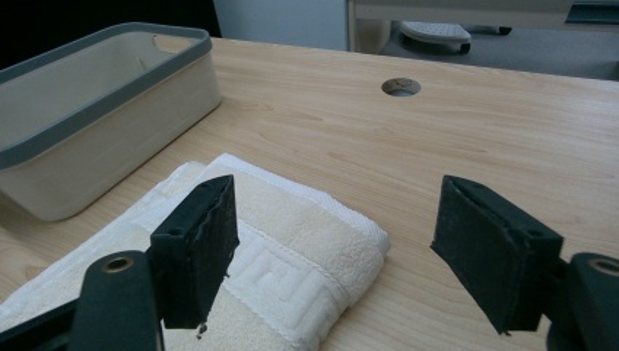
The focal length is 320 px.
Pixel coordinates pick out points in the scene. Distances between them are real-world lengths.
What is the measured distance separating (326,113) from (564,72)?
1.57 m

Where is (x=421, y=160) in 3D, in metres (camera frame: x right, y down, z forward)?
(0.108, -0.014, 0.305)

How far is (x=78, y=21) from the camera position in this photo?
992mm

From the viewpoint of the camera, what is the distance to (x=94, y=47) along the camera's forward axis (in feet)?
1.42

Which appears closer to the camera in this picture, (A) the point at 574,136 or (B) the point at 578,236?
(B) the point at 578,236

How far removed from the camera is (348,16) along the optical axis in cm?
139.2

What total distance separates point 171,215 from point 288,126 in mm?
305

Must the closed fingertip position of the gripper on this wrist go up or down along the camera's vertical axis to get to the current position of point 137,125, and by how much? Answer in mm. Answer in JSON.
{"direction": "up", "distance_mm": 58}

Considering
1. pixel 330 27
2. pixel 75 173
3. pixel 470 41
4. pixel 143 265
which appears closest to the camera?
pixel 143 265

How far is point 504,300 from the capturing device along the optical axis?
6.9 centimetres

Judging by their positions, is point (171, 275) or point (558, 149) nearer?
point (171, 275)

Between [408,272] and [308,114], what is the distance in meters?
0.23

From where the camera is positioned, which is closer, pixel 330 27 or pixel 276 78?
pixel 276 78

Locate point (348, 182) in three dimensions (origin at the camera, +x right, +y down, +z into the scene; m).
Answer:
(0.036, 0.006, 0.294)

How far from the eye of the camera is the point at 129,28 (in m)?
0.45

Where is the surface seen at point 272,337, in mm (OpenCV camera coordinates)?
(-19, 84, 165)

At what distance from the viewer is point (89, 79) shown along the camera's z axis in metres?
0.44

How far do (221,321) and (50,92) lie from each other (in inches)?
16.17

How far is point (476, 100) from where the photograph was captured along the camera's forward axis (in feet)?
1.21

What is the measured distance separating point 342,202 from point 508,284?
0.21 meters

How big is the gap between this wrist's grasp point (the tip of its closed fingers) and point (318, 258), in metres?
0.09

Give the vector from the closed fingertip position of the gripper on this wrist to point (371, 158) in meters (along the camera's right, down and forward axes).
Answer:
(0.053, -0.023, 0.202)

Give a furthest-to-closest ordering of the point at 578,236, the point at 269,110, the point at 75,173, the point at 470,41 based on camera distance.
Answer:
the point at 470,41 → the point at 269,110 → the point at 75,173 → the point at 578,236

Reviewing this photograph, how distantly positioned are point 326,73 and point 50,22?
0.97m

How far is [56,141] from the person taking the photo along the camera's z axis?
0.858ft

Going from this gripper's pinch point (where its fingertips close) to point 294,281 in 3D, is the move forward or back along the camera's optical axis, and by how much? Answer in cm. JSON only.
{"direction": "forward", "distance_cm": 7.4}

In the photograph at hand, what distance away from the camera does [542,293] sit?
0.07 meters
